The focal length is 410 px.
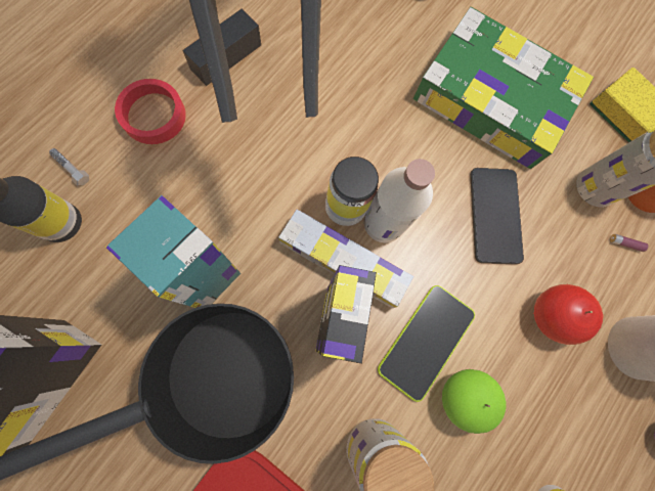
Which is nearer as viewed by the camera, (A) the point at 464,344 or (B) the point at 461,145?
(A) the point at 464,344

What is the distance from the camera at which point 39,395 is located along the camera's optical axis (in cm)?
46.5

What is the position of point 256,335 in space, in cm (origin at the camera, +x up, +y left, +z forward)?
(-12.2, 9.7, 55.3)

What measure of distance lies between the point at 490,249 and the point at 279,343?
33.3 centimetres

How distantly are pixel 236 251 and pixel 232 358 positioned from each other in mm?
148

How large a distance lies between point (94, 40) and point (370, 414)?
702 millimetres

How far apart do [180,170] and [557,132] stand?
0.554 m

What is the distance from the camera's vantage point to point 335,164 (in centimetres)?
62.1

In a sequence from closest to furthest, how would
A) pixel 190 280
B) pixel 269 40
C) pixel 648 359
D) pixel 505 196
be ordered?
pixel 190 280
pixel 648 359
pixel 505 196
pixel 269 40

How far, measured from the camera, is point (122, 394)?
53.0 centimetres

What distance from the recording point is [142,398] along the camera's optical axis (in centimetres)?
44.5

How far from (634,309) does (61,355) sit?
766 mm

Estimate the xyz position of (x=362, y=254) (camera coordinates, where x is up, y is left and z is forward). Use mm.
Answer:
(-12, -48, 555)

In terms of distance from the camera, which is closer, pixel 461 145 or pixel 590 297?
pixel 590 297

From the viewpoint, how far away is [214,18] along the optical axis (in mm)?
321

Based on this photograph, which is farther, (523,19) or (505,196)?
(523,19)

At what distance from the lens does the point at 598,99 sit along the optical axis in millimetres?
656

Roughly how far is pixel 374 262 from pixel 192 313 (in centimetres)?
24.1

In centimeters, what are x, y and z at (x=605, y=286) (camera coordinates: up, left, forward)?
(-6.2, -41.3, 60.5)

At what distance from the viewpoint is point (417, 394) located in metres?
0.546

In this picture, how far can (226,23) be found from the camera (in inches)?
24.10

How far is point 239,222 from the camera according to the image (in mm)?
591

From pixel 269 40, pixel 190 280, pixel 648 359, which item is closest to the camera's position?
pixel 190 280
